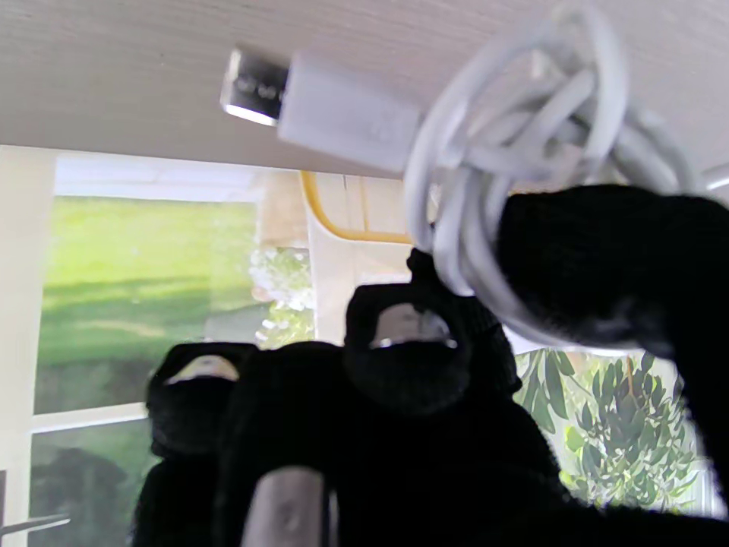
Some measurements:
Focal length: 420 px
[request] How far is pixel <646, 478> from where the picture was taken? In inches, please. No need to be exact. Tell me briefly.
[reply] Looking through the camera, pixel <646, 478> is about 26 in away.
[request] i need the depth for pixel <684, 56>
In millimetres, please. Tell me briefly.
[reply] Relative to the camera, pixel <684, 56> sits at a depth of 223 mm.
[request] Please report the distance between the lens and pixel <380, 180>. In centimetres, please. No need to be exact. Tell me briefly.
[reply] Pixel <380, 180> appears at a camera distance of 46 cm.
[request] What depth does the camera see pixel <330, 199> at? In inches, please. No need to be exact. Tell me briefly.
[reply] Pixel <330, 199> sits 17 in from the camera.
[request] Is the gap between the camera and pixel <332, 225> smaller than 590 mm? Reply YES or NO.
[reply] YES
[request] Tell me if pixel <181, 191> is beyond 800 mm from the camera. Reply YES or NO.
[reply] NO
